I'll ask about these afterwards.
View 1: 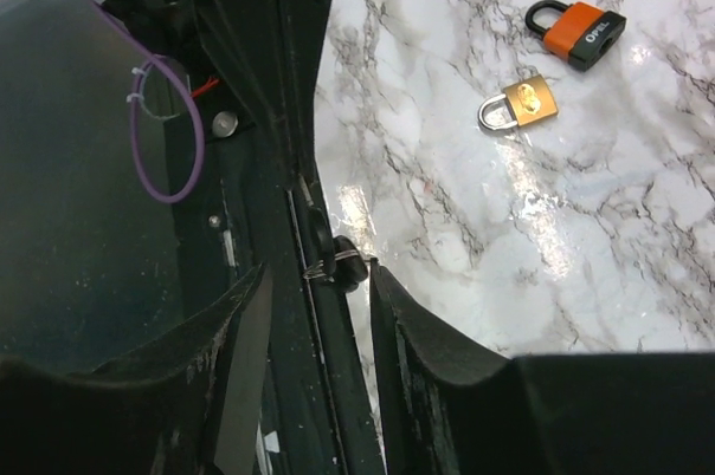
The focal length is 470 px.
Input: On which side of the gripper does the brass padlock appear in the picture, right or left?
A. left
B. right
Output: B. right
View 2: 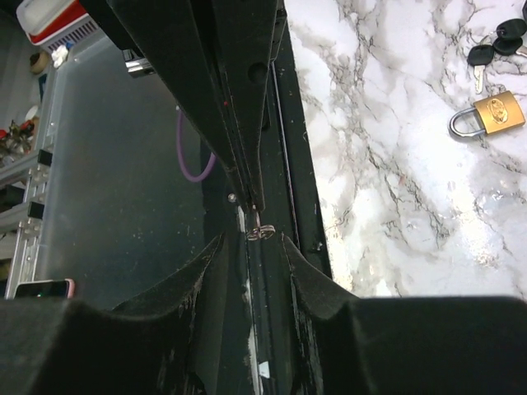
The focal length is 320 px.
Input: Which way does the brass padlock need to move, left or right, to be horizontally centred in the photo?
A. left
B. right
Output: A. left
